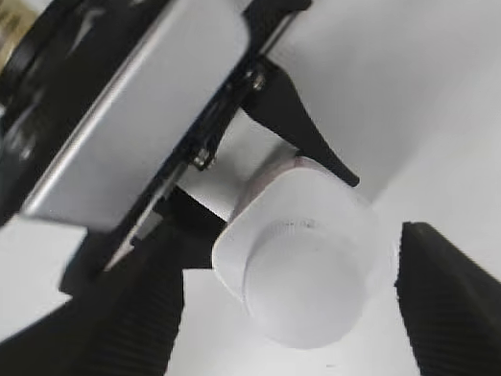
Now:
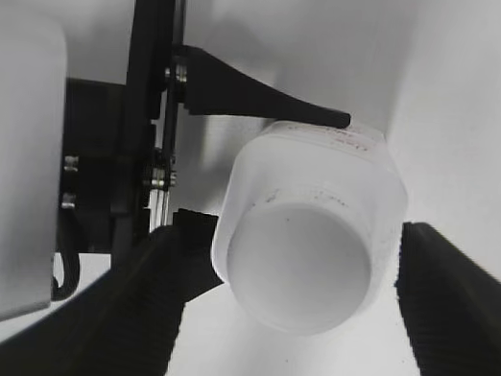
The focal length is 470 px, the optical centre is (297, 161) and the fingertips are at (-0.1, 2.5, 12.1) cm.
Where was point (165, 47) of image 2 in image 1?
[254, 51]
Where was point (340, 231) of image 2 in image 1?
[347, 267]
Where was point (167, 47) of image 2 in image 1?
[254, 52]
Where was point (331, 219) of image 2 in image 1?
[341, 257]
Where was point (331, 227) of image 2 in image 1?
[339, 264]
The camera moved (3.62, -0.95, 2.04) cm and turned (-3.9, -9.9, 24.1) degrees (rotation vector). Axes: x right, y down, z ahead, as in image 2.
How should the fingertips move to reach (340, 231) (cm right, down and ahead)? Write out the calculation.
Same point in image 1: (347, 267)
Lens distortion: small
Corrected for the turn = (347, 267) rotated by (3.9, 9.9, -24.1) degrees = (462, 191)
Shift in x = 462 - 340 = 122 px
Pixels from centre = 462 - 297 = 165 px
Depth = (focal length · move right - pixels from centre · move ahead) / shift = (470 · 3.62 - 165 · 2.04) / 122 = (1701.4 - 336.6) / 122 = 1364.8 / 122 = 11.2 cm
Right of the camera = (x - centre x) · depth / focal length = (340 - 297) · 11.2 / 470 = 1.0 cm
Down from the camera = (y - centre y) · depth / focal length = (231 - 161) · 11.2 / 470 = 1.7 cm
Offset = (right, down, depth) - fingertips = (1.0, 1.7, 11.2) - (-0.1, 2.5, 12.1) = (1.1, -0.8, -0.9) cm
Between the fingers? maybe
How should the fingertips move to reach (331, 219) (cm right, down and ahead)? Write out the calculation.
Same point in image 1: (341, 257)
Lens distortion: small
Corrected for the turn = (341, 257) rotated by (3.9, 9.9, -24.1) degrees = (452, 184)
Shift in x = 452 - 331 = 121 px
Pixels from centre = 452 - 297 = 155 px
Depth = (focal length · move right - pixels from centre · move ahead) / shift = (470 · 3.62 - 155 · 2.04) / 121 = (1701.4 - 316.2) / 121 = 1385.2 / 121 = 11.4 cm
Right of the camera = (x - centre x) · depth / focal length = (331 - 297) · 11.4 / 470 = 0.8 cm
Down from the camera = (y - centre y) · depth / focal length = (219 - 161) · 11.4 / 470 = 1.4 cm
Offset = (right, down, depth) - fingertips = (0.8, 1.4, 11.4) - (-0.1, 2.5, 12.1) = (0.9, -1.1, -0.7) cm
Between the fingers? maybe
